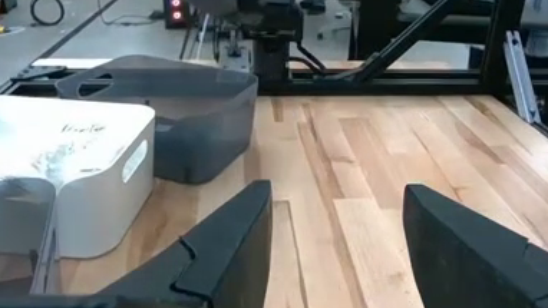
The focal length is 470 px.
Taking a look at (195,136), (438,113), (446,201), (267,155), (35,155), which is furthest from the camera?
(438,113)

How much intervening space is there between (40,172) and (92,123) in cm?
9.0

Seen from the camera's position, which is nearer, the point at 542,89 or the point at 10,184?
the point at 10,184

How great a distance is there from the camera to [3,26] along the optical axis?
12.179ft

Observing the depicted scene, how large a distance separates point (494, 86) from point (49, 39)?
356.6cm

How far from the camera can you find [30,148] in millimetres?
396

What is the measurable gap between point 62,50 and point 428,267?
3.549 m

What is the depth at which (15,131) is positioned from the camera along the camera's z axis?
47.9cm

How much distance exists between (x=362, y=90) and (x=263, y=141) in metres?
0.222

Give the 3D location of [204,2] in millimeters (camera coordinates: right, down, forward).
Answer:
(-61, -134, 402)

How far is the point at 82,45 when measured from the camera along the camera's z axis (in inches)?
130.84

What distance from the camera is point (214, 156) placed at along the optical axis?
0.492 metres

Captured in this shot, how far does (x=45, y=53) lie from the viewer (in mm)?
3235

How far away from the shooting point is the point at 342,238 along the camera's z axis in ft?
1.353

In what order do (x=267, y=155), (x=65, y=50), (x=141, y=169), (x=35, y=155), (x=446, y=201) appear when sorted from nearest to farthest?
1. (x=446, y=201)
2. (x=35, y=155)
3. (x=141, y=169)
4. (x=267, y=155)
5. (x=65, y=50)

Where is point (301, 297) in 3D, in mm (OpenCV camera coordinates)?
(21, 105, 351)

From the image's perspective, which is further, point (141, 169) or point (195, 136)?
point (195, 136)

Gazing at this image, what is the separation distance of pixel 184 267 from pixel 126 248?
13.81 inches

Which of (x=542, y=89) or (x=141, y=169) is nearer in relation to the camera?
(x=141, y=169)

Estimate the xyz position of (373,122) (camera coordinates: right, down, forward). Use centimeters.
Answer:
(13.7, -4.4, 63.0)

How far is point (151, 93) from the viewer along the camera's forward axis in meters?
0.639

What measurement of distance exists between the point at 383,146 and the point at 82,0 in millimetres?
4372

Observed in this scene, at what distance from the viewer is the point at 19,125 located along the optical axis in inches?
18.80
